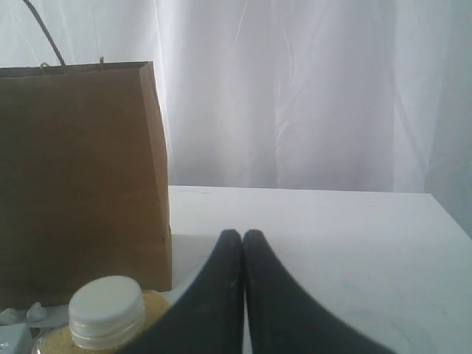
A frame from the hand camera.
Q1. How long is a straight line from the fingertips to the yellow-grain bottle @ 107,305? (in centimeters)
A1. 11.9

